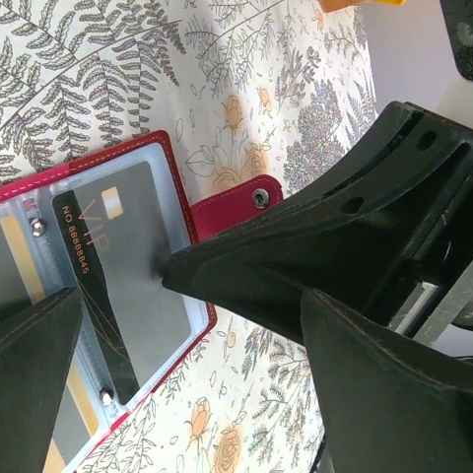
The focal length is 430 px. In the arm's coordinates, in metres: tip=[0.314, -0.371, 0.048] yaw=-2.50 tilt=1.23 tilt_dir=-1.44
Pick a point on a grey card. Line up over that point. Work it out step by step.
Grey card: at (137, 246)
Going straight down, the gripper lands at: (126, 292)
Gap right in the image ~ 0.006 m
Gap up in the image ~ 0.018 m
Image right, in the arm's axes = (cos(yaw), sin(yaw)) = (cos(-2.50), sin(-2.50)) = (-0.801, -0.598)
Image up, in the arm's axes = (-sin(yaw), cos(yaw)) = (0.598, -0.801)
Move = gap right * image right + gap up * image up = 0.006 * (-0.801, -0.598) + 0.018 * (0.598, -0.801) = (0.006, -0.018) m
Target = tip + move = (0.314, -0.371) + (0.006, -0.018) = (0.320, -0.389) m
Length of the move = sqrt(0.006**2 + (-0.018)**2) = 0.019 m
Lined up before moving (within 0.02 m)? 0.019 < 0.02, so yes
